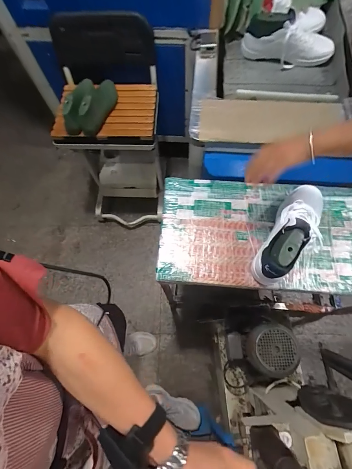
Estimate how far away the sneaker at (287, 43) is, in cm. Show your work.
Edges: (243, 37), (335, 49)
True size across the view ≈ 31.8 cm
Size in the image = √((335 - 243)² + (49 - 37)²) = 93 px
Focal length ≈ 250 px
Depth = focal length · true size / size in the image = 250 · 31.8 / 93 = 85.5 cm
